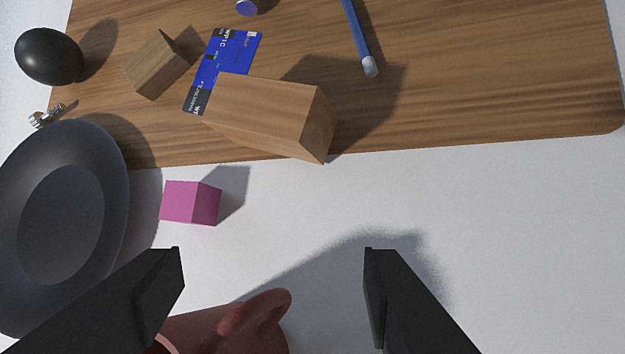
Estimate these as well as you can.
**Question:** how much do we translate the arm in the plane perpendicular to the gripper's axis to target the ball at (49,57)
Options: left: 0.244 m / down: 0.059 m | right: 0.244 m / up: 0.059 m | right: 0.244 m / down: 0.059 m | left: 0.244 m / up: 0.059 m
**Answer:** left: 0.244 m / up: 0.059 m

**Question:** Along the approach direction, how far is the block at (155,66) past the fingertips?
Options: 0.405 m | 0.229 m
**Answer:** 0.229 m

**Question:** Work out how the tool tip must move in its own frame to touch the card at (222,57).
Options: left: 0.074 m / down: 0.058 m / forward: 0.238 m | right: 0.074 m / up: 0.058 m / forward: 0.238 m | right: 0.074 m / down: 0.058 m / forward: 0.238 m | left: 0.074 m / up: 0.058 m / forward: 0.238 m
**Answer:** left: 0.074 m / up: 0.058 m / forward: 0.238 m

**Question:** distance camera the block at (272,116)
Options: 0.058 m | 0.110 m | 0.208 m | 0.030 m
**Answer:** 0.208 m

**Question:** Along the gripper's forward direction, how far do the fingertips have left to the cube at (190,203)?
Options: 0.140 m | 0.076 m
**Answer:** 0.140 m

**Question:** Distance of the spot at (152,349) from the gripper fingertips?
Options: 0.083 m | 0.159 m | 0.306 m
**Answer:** 0.159 m

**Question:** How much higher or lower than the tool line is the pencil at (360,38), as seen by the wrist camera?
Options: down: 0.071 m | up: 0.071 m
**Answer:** up: 0.071 m

